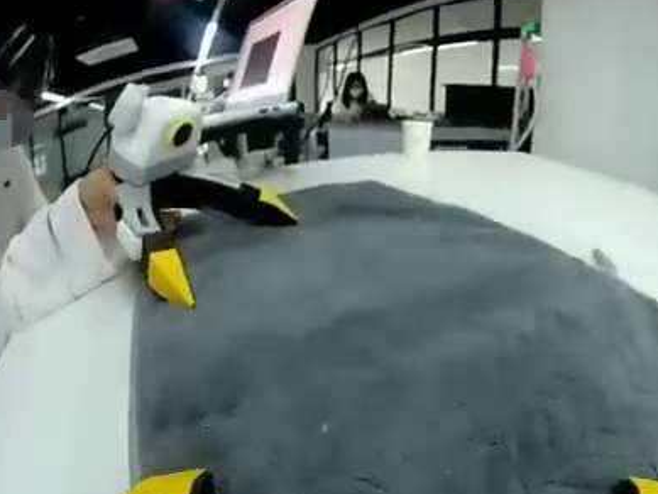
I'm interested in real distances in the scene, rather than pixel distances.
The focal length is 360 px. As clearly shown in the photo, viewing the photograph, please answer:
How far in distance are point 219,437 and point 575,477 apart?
14.3cm

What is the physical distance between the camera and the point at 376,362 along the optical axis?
0.163m

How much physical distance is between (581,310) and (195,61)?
727.4 centimetres

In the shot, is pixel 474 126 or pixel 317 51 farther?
pixel 317 51

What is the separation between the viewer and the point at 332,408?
13.9 cm

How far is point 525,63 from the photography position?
2144 mm

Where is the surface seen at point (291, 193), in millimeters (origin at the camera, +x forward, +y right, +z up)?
(492, -53, 74)

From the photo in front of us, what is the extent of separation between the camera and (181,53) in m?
5.473

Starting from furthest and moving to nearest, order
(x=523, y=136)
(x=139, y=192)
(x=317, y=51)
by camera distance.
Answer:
(x=317, y=51) > (x=523, y=136) > (x=139, y=192)

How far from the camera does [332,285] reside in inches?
9.42

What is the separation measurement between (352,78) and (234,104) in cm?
285.5

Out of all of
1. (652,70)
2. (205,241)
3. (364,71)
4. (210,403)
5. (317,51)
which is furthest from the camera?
(317,51)

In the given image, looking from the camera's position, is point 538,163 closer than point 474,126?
Yes

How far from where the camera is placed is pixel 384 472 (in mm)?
106

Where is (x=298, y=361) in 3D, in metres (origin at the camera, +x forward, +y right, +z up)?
(0.171, -0.016, -0.055)

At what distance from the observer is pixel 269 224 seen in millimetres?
364

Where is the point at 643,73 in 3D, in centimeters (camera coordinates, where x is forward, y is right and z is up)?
(153.7, 197.9, 137.2)

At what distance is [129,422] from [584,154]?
2.868 m

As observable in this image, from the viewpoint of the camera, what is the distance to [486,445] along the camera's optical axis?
0.109m

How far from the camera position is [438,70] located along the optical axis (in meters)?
4.144

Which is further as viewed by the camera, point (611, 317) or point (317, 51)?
point (317, 51)

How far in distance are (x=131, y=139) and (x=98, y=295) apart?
0.449 ft

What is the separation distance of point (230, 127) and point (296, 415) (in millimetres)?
529
